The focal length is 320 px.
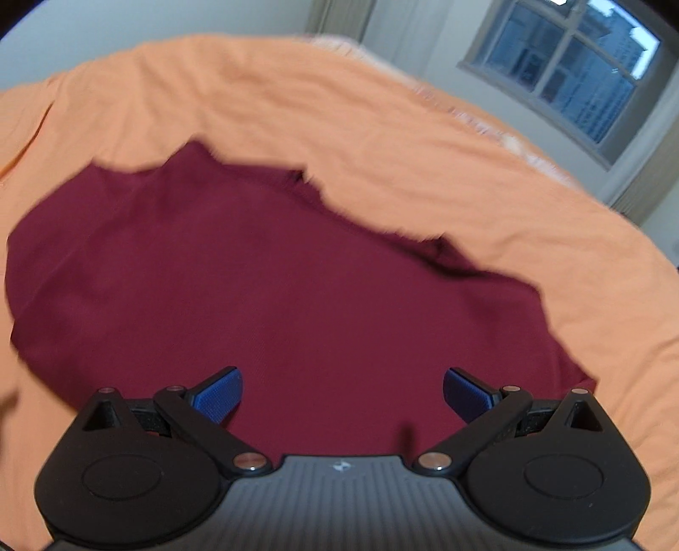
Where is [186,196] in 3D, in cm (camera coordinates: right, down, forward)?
(-12.8, -8.3, 22.3)

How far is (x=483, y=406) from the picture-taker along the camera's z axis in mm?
96

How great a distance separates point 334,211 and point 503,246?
0.21 meters

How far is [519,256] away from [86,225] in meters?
0.43

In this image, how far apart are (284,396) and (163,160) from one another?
0.907 feet

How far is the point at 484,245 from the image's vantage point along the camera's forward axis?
322 millimetres

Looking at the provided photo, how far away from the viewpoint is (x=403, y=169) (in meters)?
0.36

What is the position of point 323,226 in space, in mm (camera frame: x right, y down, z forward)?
(-17, -58, 250)

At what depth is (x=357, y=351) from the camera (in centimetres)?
19.9

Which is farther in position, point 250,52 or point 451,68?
point 451,68

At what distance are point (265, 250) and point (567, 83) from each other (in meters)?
3.23

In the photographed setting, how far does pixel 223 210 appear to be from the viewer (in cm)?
22.8

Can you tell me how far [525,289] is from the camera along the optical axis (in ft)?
0.81

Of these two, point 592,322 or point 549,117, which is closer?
point 592,322

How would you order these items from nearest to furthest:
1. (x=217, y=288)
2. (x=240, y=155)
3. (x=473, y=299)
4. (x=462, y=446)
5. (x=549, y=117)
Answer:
(x=462, y=446)
(x=217, y=288)
(x=473, y=299)
(x=240, y=155)
(x=549, y=117)

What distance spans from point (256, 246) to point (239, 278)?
30 millimetres

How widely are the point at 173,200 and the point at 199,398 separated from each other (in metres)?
0.19

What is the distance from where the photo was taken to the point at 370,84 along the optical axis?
17.91 inches

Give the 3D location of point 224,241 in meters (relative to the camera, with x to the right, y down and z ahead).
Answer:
(-0.087, -0.041, 0.213)

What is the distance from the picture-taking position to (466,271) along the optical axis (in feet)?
0.85

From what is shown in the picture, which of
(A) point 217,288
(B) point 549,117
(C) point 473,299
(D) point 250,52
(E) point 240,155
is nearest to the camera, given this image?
(A) point 217,288

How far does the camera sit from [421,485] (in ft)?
0.17

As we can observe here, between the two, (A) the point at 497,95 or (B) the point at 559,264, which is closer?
(B) the point at 559,264
